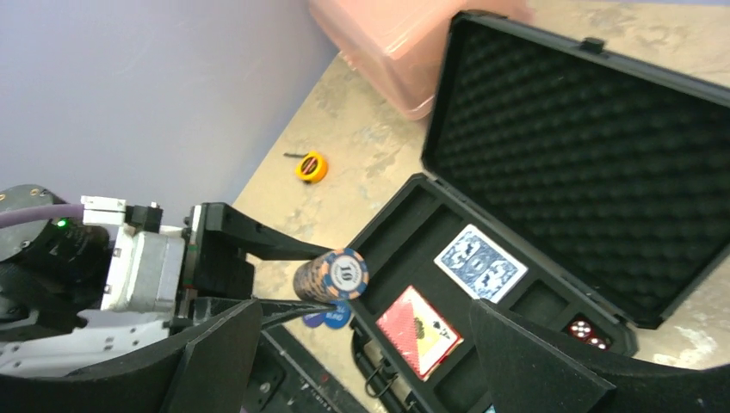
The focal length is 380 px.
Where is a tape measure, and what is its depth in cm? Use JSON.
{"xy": [310, 171], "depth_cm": 70.7}
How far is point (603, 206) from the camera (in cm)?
36.7
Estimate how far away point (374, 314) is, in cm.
49.5
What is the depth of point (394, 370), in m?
0.451
